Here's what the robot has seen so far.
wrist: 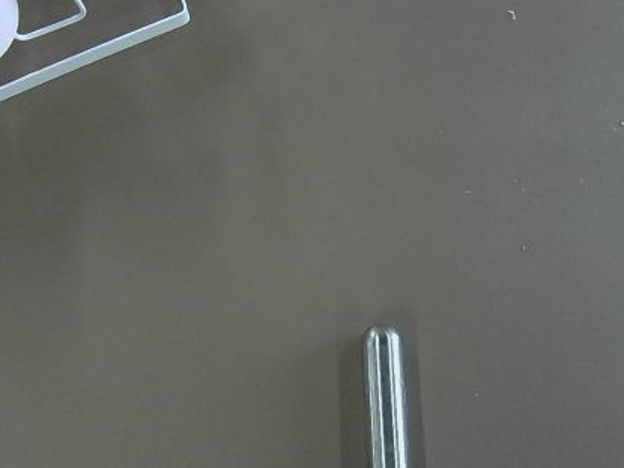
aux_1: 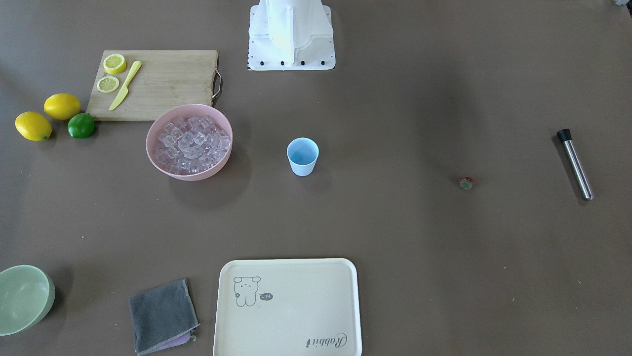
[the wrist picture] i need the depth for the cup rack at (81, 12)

44.0 cm

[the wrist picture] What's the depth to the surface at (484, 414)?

41.7 cm

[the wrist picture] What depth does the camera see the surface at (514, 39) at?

45.3 cm

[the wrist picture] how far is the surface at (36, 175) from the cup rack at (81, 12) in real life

10.4 cm

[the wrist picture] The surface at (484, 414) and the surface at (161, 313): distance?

20.2 cm

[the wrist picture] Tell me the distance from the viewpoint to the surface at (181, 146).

43.5 cm

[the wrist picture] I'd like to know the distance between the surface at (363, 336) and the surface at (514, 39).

21.8 cm

